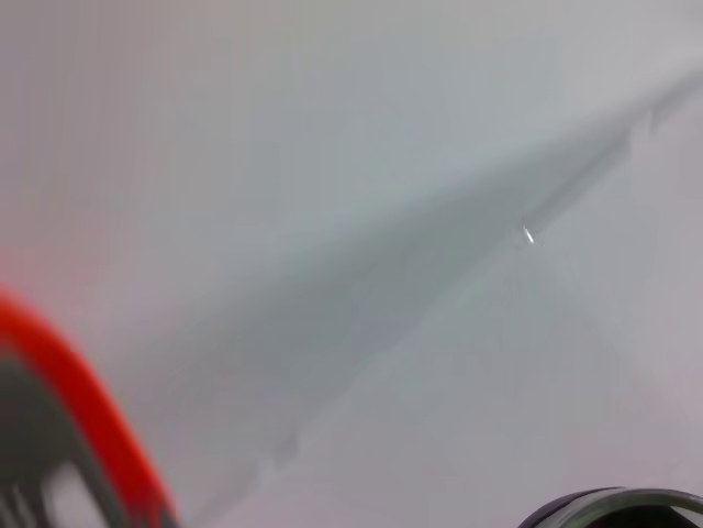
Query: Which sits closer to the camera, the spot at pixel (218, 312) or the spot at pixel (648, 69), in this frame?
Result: the spot at pixel (218, 312)
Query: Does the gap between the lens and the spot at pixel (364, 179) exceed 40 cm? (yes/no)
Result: yes
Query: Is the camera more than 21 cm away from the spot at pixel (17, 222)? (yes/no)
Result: yes
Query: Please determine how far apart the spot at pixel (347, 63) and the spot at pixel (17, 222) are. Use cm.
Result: 25.0 cm
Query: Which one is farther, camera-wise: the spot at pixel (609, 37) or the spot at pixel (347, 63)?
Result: the spot at pixel (609, 37)
